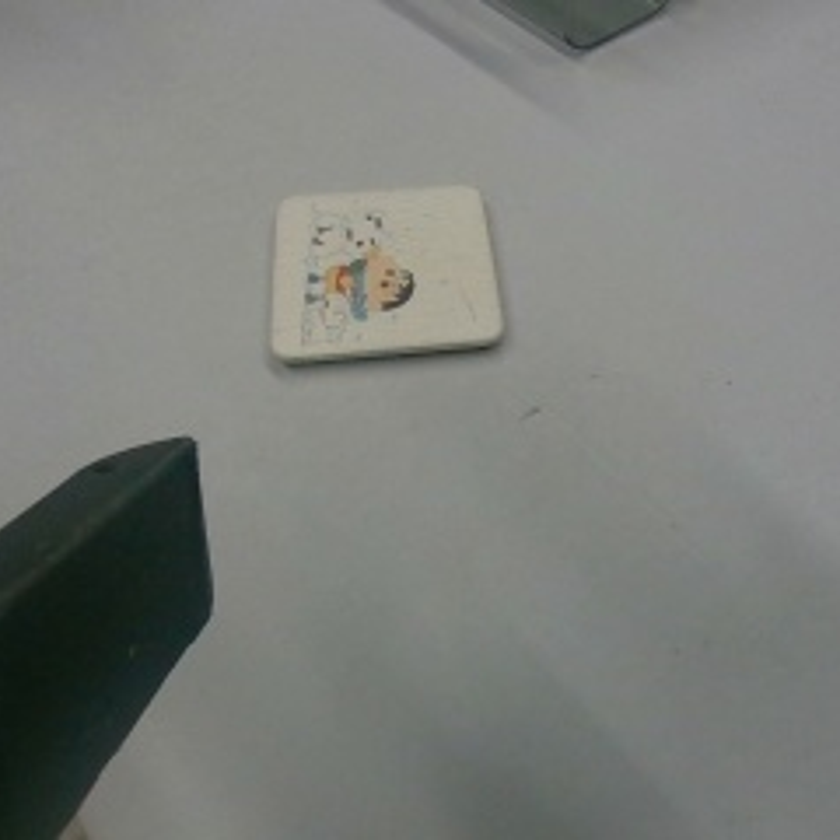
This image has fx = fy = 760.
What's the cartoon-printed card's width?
I'd say 57 millimeters.
